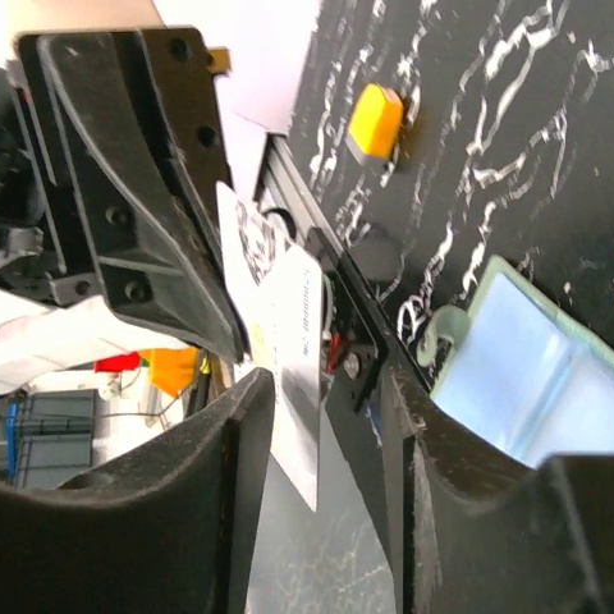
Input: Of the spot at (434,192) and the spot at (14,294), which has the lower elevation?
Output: The spot at (434,192) is lower.
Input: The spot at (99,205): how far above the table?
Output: It's 19.7 cm up.
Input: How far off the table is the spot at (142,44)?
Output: Its height is 18.8 cm.
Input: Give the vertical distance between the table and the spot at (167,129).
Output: Its height is 17.8 cm.
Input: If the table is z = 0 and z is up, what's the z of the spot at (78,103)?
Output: It's 20.6 cm up.
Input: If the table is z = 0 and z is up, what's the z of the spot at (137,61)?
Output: Its height is 18.9 cm.
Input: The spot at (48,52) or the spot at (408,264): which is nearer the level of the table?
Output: The spot at (408,264) is lower.
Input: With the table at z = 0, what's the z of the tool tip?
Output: The drop is 14.0 cm.
